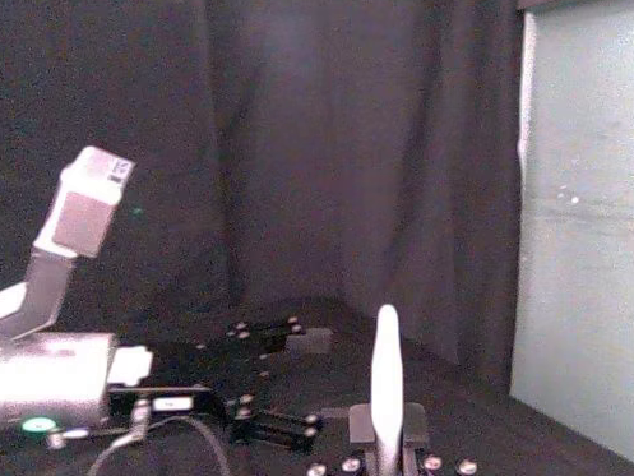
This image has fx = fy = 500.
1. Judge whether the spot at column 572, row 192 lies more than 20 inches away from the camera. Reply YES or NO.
YES
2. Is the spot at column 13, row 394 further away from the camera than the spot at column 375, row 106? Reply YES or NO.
NO
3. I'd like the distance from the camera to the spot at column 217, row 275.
around 31.2 inches
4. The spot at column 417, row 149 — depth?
around 32.5 inches
